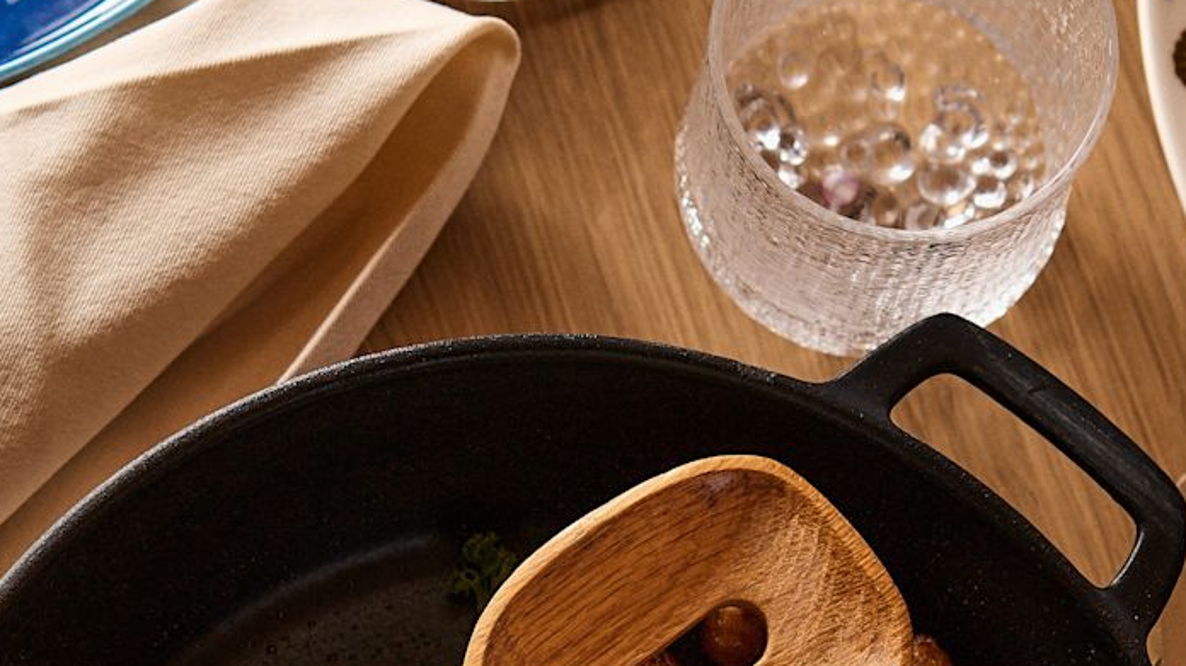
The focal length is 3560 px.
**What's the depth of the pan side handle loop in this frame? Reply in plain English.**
The photo places the pan side handle loop at a depth of 0.676 meters.

